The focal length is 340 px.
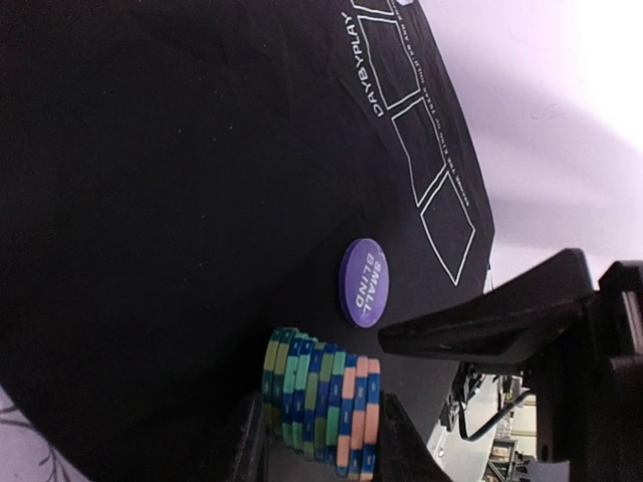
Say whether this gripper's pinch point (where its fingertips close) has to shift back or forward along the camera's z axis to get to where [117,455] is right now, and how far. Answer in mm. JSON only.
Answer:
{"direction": "back", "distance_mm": 26}

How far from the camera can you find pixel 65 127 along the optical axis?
6.6 cm

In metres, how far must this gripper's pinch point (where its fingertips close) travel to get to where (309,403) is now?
0.012

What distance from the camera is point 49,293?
0.062 metres

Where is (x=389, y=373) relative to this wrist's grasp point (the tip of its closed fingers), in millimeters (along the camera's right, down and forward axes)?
(41, 27, 92)

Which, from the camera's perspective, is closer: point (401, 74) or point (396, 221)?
point (396, 221)

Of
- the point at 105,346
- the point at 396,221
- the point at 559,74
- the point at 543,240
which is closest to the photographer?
the point at 105,346

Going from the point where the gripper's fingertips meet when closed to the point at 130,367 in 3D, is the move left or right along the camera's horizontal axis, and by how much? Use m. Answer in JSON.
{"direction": "left", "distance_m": 0.050}

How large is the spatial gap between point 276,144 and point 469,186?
0.297 meters

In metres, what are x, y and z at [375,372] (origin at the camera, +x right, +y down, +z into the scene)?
(0.015, 0.037, 0.088)

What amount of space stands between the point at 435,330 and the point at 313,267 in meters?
0.056

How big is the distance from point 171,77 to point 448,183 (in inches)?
10.94

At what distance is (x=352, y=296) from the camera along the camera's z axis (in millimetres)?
160

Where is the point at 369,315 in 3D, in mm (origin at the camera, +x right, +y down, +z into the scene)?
(26, 41, 172)

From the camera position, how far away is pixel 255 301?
0.114 meters

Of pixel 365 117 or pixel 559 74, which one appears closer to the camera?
pixel 365 117

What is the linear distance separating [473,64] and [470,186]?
0.174 metres

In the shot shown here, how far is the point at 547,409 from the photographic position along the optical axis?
10.5 cm

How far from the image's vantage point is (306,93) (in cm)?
14.7

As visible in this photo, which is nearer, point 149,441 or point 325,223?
point 149,441

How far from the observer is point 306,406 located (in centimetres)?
8.4

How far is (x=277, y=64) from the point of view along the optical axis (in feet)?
0.435

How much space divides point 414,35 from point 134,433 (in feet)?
1.233

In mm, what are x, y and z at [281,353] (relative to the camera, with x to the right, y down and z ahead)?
(-11, 35, 97)

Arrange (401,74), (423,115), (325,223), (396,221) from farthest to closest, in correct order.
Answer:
(423,115) → (401,74) → (396,221) → (325,223)

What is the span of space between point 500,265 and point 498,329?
19.77 inches

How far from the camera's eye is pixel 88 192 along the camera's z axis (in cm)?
7.2
